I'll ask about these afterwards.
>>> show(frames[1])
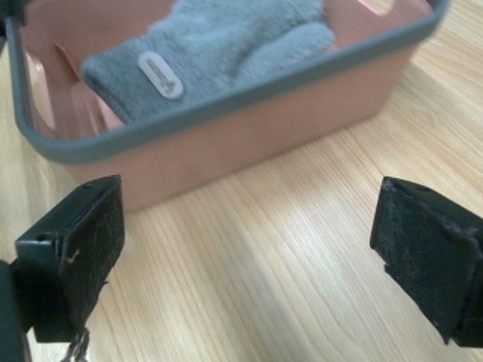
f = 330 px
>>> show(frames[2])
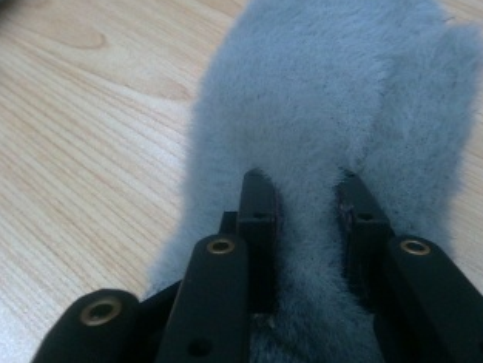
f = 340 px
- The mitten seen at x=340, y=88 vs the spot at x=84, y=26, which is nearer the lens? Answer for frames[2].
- Pretty sure it's the mitten seen at x=340, y=88.
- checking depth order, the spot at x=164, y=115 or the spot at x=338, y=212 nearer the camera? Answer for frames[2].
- That would be the spot at x=338, y=212.
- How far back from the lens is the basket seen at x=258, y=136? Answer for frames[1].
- About 21.9 cm from the camera.
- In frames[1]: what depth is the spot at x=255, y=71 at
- Its depth is about 24.0 cm.
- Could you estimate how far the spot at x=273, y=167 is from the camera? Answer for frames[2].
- That's 10.8 cm.
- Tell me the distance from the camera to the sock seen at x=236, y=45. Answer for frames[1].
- 24.1 cm.
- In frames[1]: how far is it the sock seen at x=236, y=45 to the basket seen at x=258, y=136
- Best guess: 7.5 cm.
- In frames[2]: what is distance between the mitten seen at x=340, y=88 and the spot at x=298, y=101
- They're about 1.9 cm apart.
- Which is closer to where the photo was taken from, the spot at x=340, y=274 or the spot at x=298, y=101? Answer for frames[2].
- Going with the spot at x=340, y=274.
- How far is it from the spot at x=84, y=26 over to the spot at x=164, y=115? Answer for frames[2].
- About 6.7 cm, straight-line.
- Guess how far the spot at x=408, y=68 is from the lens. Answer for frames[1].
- It's about 30.9 cm away.
